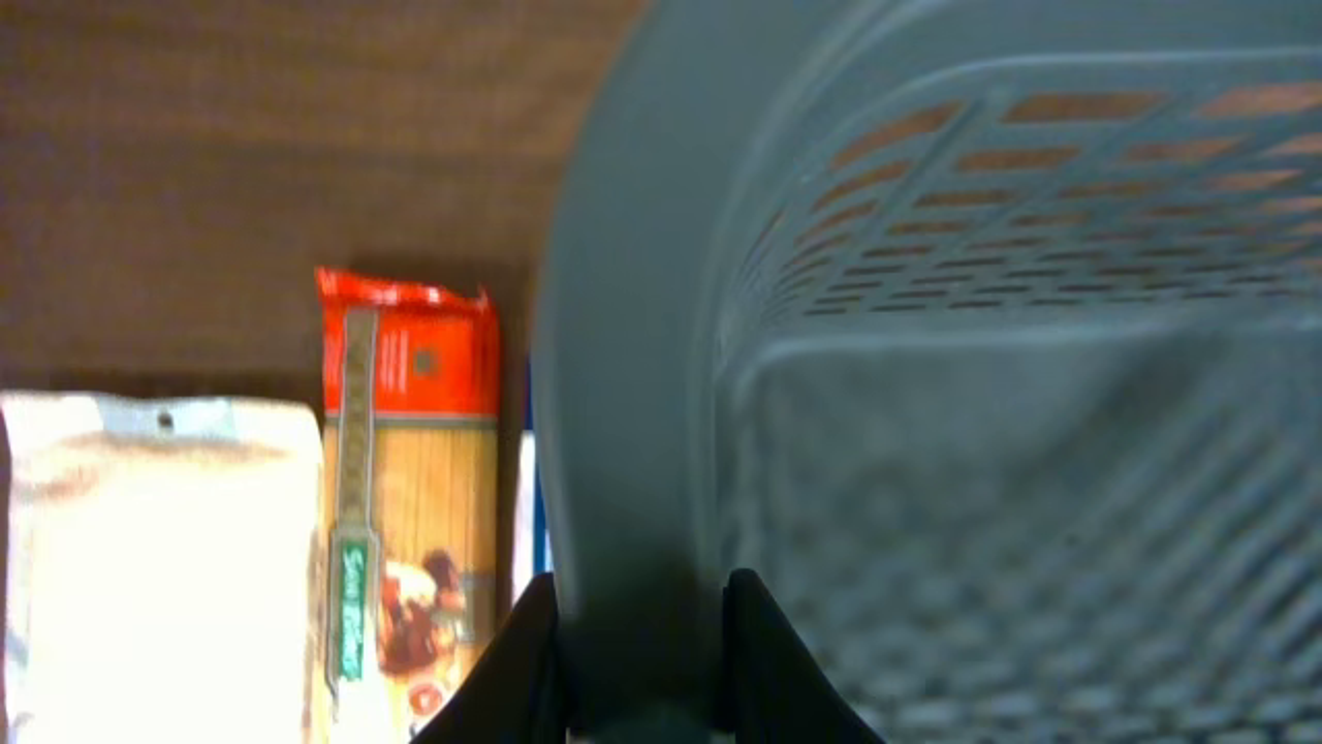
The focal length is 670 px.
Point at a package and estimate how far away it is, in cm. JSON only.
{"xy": [410, 373], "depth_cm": 32.4}
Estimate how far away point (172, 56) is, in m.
0.36
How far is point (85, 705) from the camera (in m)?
0.34
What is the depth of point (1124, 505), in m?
0.35
